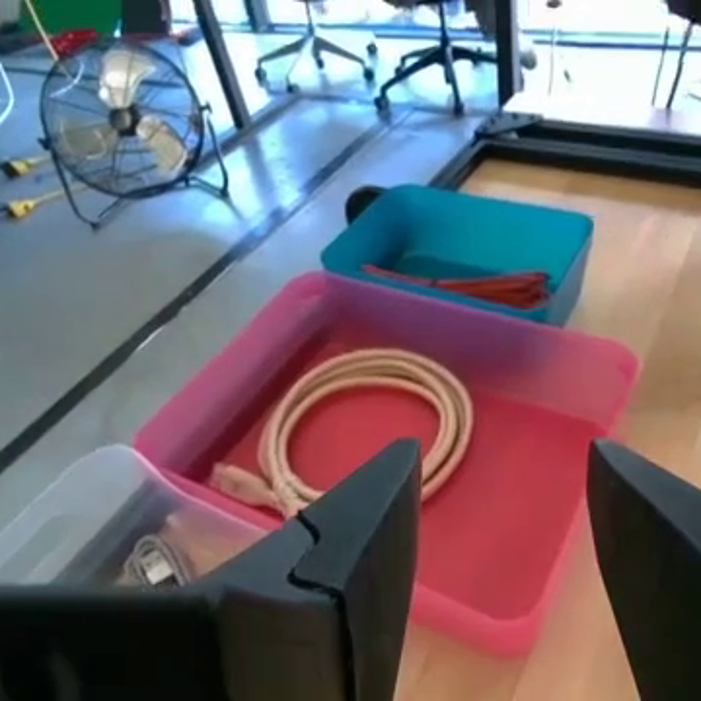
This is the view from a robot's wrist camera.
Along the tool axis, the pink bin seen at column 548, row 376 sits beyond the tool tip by 30.6 cm.
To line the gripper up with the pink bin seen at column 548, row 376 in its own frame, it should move 6.0 cm to the right and 10.5 cm down.
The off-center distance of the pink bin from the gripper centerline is 6.0 cm to the right.
